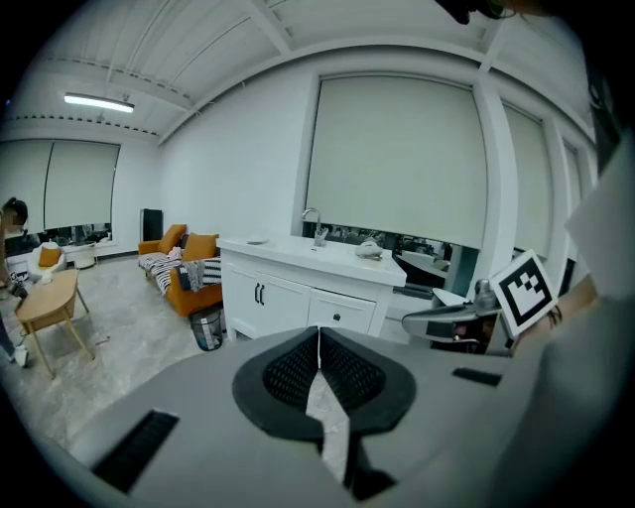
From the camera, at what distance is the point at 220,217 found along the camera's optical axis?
151.2cm

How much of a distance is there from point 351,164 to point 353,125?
0.387m

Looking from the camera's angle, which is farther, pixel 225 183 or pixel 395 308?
pixel 225 183

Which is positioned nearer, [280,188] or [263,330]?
[263,330]

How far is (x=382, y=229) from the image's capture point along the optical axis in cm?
113.2

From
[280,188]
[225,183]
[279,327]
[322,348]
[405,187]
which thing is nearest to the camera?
[322,348]

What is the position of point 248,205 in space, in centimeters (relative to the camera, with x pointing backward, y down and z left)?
(-133.5, -46.3, 66.1)

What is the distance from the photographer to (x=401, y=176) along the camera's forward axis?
1015mm

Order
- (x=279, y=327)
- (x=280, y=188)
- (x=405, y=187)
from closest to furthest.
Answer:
(x=279, y=327) → (x=405, y=187) → (x=280, y=188)

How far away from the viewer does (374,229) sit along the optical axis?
1160 mm

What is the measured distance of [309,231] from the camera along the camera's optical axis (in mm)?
1421

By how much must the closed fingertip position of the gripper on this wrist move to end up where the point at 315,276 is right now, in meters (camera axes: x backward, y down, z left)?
(-0.556, 0.048, 0.018)

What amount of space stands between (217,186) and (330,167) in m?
1.317

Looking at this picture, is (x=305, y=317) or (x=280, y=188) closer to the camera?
(x=305, y=317)

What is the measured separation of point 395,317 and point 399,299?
0.714 ft

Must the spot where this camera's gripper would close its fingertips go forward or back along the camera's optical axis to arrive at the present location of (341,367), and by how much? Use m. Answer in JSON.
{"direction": "back", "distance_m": 0.029}

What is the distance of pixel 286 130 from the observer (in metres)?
1.104

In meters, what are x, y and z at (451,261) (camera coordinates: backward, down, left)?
(-1.272, 0.081, -1.424)

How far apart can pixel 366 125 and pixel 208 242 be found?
1.922m

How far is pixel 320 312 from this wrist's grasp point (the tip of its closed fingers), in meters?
0.615

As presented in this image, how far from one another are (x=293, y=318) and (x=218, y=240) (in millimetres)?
639

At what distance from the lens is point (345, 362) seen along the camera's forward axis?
0.079 meters

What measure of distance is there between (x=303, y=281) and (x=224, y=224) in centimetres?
133.0

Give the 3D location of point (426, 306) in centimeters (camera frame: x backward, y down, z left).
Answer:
(-107.7, 44.7, -92.8)

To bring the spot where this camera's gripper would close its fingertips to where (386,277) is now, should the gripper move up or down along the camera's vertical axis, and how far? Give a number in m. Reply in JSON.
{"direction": "down", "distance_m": 0.034}

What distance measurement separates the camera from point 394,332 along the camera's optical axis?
100.8 centimetres

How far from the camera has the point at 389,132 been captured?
38.48 inches
